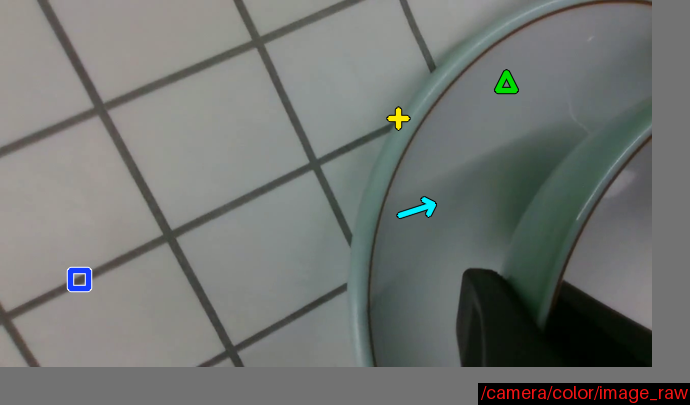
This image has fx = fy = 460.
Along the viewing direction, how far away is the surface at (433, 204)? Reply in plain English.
From where the picture was taken, the surface at (433, 204) is about 13.2 cm away.
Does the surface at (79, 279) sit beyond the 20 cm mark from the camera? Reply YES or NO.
NO
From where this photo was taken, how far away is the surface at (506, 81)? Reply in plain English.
Judging by eye, the surface at (506, 81) is 13.2 cm from the camera.
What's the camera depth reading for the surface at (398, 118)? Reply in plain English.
The estimated depth of the surface at (398, 118) from the camera is 13.9 cm.
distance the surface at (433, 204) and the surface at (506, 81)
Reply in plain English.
The Euclidean distance from the surface at (433, 204) to the surface at (506, 81) measures 4.1 cm.
